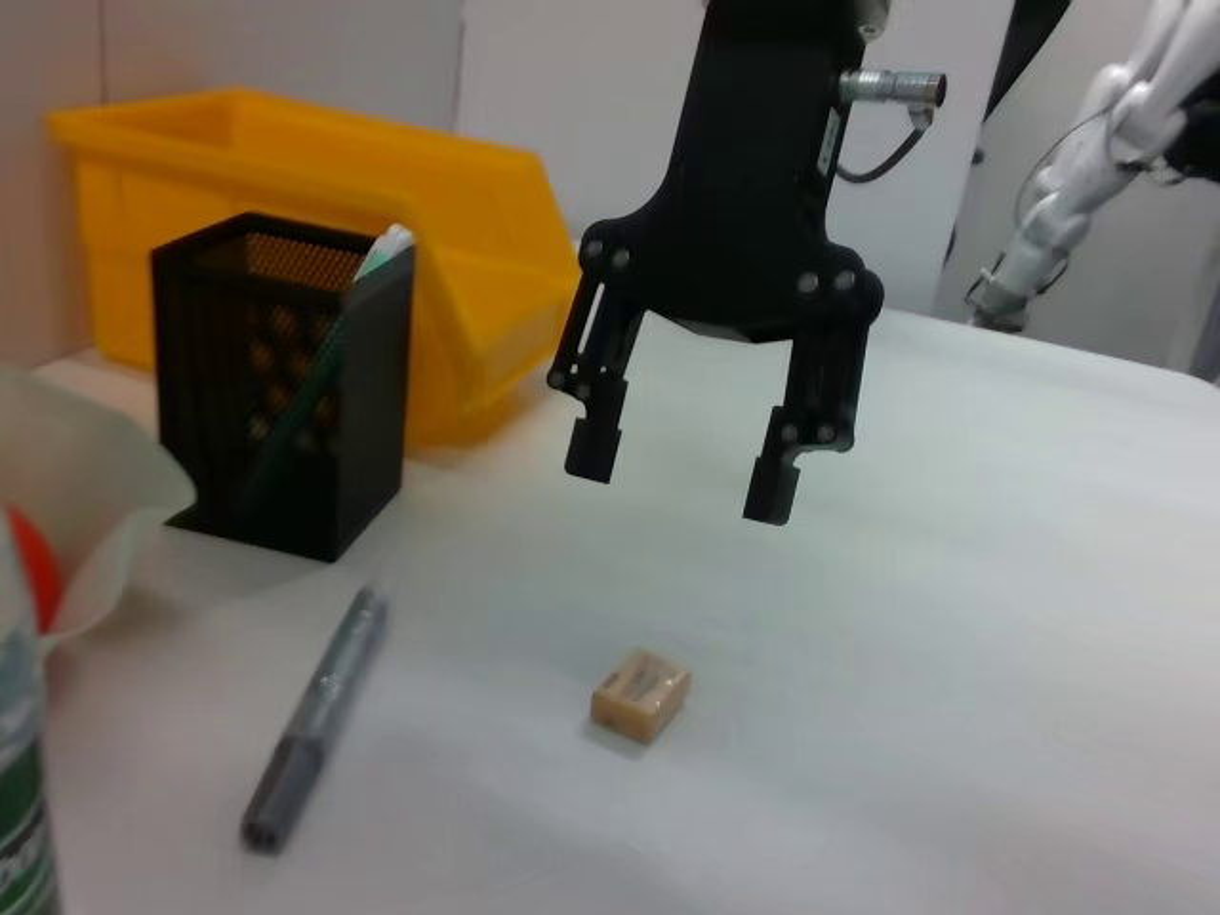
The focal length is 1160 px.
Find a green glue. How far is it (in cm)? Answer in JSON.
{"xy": [391, 246], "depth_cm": 44.2}
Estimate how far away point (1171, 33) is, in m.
1.972
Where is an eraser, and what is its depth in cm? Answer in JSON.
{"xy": [639, 694], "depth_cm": 37.4}
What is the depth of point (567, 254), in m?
0.610
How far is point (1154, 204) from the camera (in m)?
2.475
